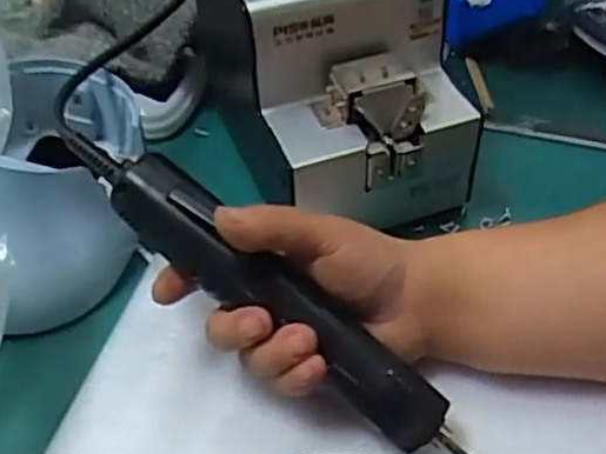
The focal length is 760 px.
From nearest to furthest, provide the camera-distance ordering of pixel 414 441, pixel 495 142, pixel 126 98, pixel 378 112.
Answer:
pixel 414 441
pixel 378 112
pixel 126 98
pixel 495 142

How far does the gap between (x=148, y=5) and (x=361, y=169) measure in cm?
22.3

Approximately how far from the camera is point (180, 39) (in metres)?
0.561

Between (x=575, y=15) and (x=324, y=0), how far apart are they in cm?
29.0

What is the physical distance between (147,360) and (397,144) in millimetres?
186

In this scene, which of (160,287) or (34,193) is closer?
(160,287)

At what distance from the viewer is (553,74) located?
1.941 feet

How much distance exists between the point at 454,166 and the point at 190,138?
0.210 meters

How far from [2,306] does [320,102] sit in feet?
0.674

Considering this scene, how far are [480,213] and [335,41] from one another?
152mm

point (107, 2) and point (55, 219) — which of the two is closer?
point (55, 219)

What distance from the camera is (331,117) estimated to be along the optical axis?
1.461 feet

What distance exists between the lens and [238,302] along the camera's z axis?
1.210 feet

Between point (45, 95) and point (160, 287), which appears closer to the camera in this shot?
point (160, 287)

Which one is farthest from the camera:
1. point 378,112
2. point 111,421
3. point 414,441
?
point 378,112

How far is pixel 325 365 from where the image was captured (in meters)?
0.351

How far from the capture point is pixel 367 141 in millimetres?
431

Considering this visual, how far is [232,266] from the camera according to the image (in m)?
0.373

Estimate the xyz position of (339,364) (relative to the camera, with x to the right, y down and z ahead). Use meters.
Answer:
(0.017, 0.065, 0.357)

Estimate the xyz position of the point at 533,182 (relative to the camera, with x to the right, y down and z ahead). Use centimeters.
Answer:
(16.6, -3.2, 53.5)

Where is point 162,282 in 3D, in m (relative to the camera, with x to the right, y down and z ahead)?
(-0.069, 0.028, 0.380)

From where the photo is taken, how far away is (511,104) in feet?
1.869

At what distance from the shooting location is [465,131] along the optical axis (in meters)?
0.449
